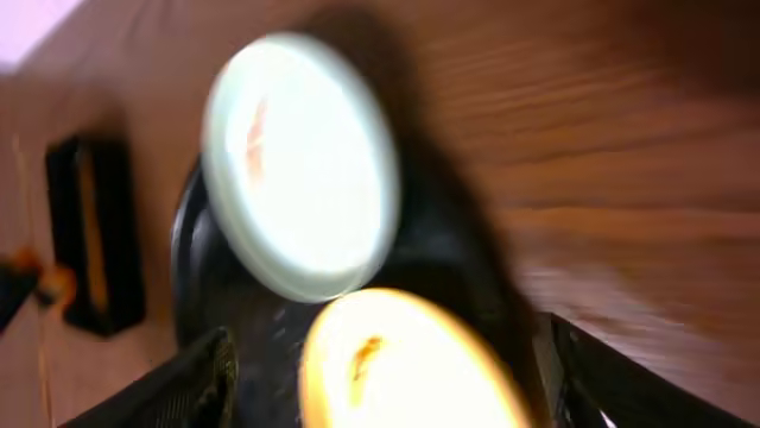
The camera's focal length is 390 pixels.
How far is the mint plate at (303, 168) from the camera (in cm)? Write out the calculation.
Physical size ≈ 17.9 cm
Opposite edges: (247, 45), (352, 291)
Size in the image = sqrt((352 - 247)^2 + (291 - 45)^2) = 267 px
Distance from the camera = focal length * physical size / size in the image = 390 * 17.9 / 267 = 26.1 cm
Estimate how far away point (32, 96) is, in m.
0.70
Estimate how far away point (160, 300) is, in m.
0.47
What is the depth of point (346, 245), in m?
0.27
